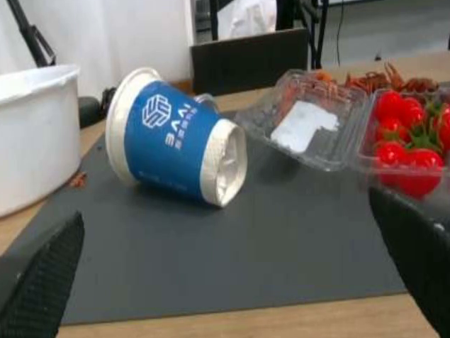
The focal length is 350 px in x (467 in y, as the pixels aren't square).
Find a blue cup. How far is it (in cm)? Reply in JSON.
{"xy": [173, 138], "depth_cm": 29.6}
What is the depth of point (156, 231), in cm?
28.9
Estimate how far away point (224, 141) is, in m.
0.282
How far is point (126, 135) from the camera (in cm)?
31.7
